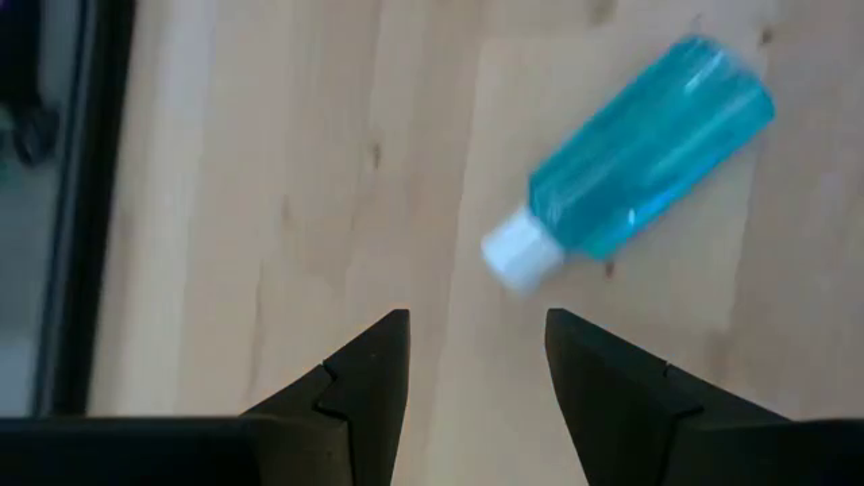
Please say if the white cap at x=523, y=254 is on the left or right of the tool.
Options: right | left

right

Which way should I jog the tool to line it up with the small blue bottle at x=694, y=107, left or right?
Options: right | left

right

gripper pushed 6.1 cm where it points... still short of the small blue bottle at x=694, y=107?
Options: Yes | No

No

Please estimate how far the white cap at x=523, y=254 lies ahead of the gripper tips along its pointing axis.
Options: 3.5 cm | 2.5 cm

3.5 cm

